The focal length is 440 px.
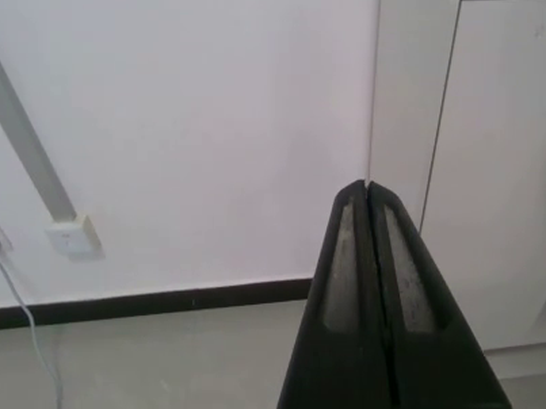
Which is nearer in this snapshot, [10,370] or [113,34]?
[113,34]

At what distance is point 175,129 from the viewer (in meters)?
0.620

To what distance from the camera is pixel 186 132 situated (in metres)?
0.624

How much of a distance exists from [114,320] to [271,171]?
0.422 metres

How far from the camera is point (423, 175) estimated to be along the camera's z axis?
413 millimetres

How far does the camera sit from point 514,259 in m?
0.493

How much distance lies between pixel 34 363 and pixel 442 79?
2.607ft

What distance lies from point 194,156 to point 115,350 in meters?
0.390

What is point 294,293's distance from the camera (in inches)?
32.45

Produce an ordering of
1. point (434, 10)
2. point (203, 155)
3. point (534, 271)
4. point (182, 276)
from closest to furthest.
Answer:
point (434, 10), point (534, 271), point (203, 155), point (182, 276)

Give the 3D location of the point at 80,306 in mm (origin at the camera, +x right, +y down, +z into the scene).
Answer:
(-331, 178, 810)

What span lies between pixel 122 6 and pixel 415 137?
361 millimetres

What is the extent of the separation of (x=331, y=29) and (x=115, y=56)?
0.262 metres

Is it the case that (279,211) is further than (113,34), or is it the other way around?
(279,211)

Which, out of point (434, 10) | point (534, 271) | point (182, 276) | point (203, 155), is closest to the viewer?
point (434, 10)

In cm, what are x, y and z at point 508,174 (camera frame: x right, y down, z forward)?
(23.0, -3.0, 40.8)

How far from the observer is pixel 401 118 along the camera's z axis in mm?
469

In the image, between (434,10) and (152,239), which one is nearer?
(434,10)

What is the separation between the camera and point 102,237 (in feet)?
2.386

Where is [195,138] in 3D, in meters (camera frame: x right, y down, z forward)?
(-0.104, -0.090, 0.630)

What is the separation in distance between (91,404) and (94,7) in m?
0.590

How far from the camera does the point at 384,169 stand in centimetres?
56.9

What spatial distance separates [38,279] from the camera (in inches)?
30.63
